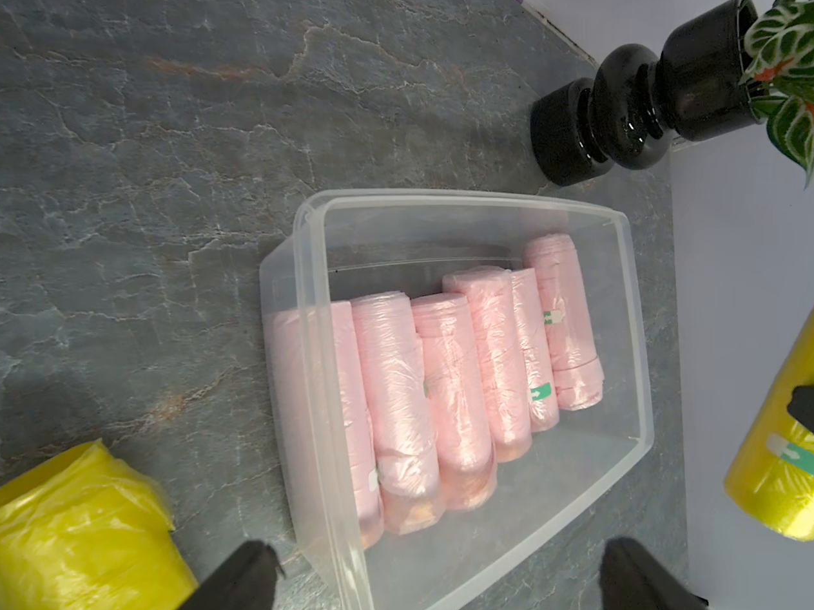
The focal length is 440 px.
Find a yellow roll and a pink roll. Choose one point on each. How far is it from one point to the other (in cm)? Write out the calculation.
Yellow roll: at (62, 549), depth ≈ 15.6 cm
Pink roll: at (441, 313), depth ≈ 28.0 cm
Offset in the image plane ≈ 16.1 cm
Depth offset = 28.0 − 15.6 = 12.4 cm
Distance = √(offset in the image plane² + depth offset²) = √(16.1² + 12.4²) = 20.3 cm
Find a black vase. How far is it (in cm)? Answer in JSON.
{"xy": [608, 120], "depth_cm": 38.5}
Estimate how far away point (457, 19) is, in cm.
38.1
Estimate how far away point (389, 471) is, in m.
0.249
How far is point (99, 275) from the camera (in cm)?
20.6
